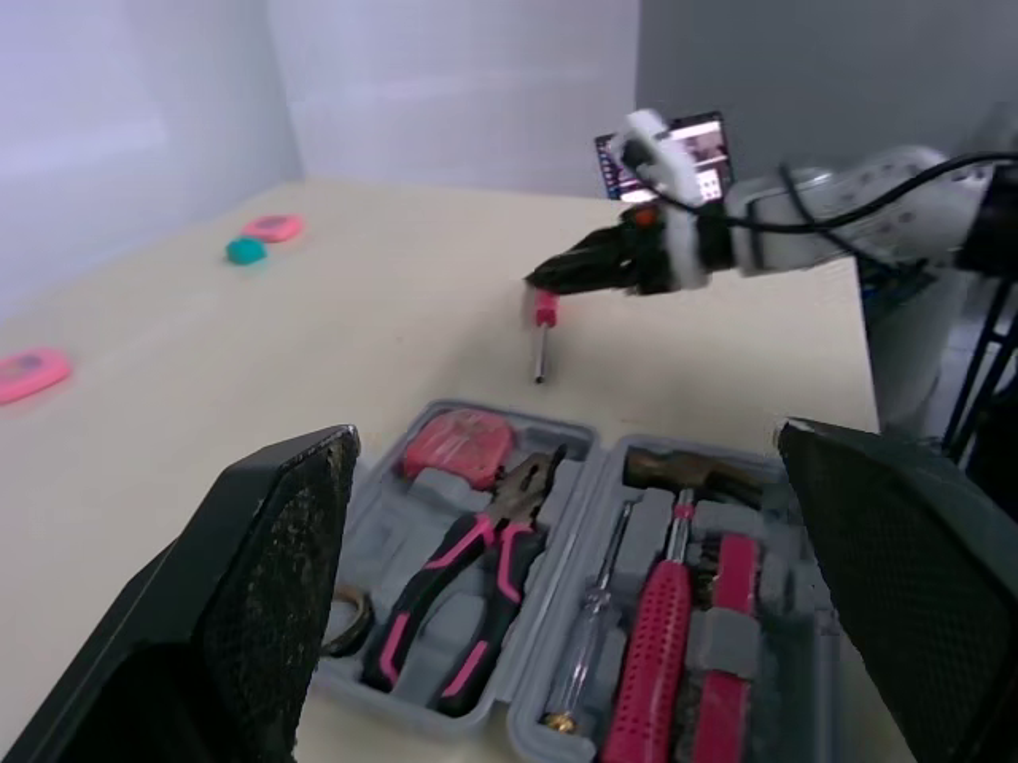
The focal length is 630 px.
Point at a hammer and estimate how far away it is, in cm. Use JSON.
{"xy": [676, 469], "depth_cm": 34.2}
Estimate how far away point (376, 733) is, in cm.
25.0
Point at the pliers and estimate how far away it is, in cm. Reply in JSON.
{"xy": [503, 525], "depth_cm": 32.6}
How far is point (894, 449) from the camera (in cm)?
7.8
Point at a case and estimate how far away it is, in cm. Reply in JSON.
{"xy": [398, 517], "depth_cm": 34.2}
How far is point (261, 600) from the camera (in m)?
0.065
